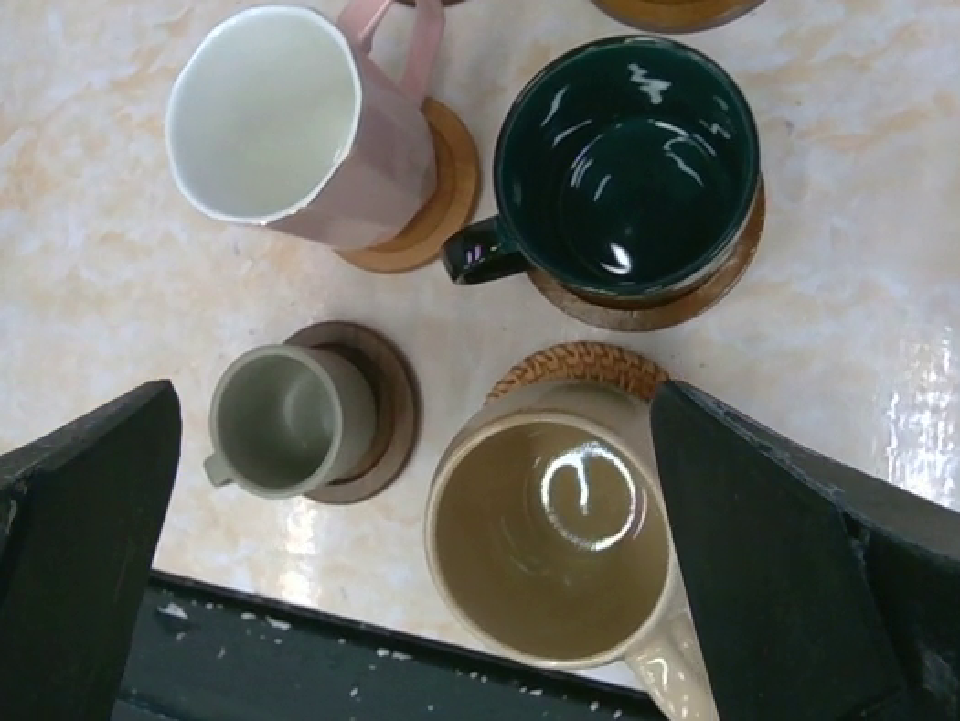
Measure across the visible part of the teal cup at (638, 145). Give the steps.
Physical span ≈ 9.0 cm
Opposite edges: (568, 289), (687, 46)
Span in pixels = sqrt((687 - 568)^2 + (289 - 46)^2) = 271 px
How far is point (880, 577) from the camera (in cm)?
7.5
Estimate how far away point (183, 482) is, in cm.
42.8
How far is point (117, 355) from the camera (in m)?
0.450
